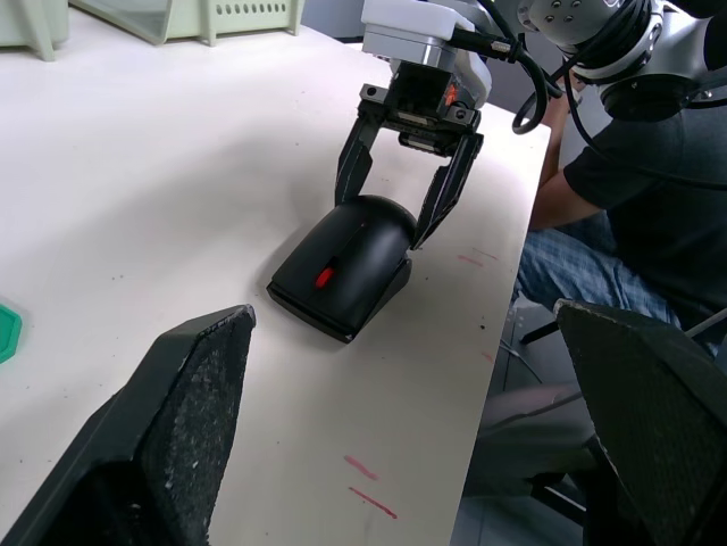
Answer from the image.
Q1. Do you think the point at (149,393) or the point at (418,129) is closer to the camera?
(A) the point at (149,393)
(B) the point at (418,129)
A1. (A) the point at (149,393)

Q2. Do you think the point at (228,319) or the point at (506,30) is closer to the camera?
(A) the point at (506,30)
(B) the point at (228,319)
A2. (B) the point at (228,319)

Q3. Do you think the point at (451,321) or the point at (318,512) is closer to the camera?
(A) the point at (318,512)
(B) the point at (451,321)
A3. (A) the point at (318,512)

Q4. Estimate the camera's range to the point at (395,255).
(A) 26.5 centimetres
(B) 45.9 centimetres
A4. (A) 26.5 centimetres

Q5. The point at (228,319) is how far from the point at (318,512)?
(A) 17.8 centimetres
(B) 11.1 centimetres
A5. (B) 11.1 centimetres

